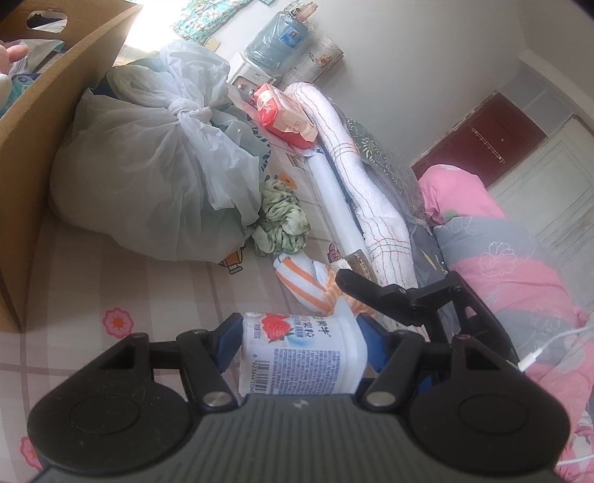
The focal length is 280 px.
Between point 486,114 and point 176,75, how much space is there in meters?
3.28

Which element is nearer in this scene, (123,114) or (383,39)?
(123,114)

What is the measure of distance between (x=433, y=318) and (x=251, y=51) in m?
1.83

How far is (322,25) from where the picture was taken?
1.43 m

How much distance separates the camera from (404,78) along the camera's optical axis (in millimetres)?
1929

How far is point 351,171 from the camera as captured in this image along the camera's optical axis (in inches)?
19.46

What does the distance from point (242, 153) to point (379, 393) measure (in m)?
0.18

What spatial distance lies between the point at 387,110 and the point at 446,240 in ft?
6.11

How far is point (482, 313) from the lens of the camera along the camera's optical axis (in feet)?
0.44

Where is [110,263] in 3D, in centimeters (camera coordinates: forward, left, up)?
(16.7, 13.7, -0.6)

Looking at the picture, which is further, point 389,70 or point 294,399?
point 389,70

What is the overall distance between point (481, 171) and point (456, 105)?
2.455 ft

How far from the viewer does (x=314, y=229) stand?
39.4 centimetres

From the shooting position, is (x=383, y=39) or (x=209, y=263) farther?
(x=383, y=39)

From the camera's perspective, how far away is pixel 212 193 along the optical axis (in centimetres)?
20.1

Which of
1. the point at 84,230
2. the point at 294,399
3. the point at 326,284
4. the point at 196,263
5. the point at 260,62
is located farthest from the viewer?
the point at 260,62

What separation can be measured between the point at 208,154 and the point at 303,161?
0.37m

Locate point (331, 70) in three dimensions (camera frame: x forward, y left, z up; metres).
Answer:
(1.758, -0.235, 1.381)

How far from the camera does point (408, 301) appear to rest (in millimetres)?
138

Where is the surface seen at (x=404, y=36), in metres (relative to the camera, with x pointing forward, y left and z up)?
(1.573, -0.821, 1.708)

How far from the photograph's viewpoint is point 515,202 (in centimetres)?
207.2

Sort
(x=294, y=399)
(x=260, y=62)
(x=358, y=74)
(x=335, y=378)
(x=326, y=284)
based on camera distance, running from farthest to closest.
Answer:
(x=358, y=74) > (x=260, y=62) > (x=326, y=284) > (x=335, y=378) > (x=294, y=399)

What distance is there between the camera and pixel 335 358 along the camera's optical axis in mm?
119
